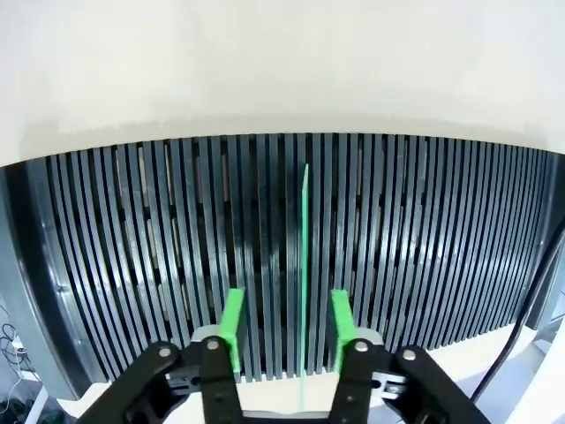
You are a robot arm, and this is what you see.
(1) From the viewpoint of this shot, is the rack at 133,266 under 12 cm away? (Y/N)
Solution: N
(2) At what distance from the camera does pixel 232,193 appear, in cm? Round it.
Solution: 18 cm
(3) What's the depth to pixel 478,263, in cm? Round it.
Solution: 22 cm
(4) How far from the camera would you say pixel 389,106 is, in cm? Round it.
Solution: 20 cm
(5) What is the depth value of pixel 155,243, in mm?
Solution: 179 mm
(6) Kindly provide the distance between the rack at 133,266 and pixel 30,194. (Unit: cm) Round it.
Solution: 8 cm
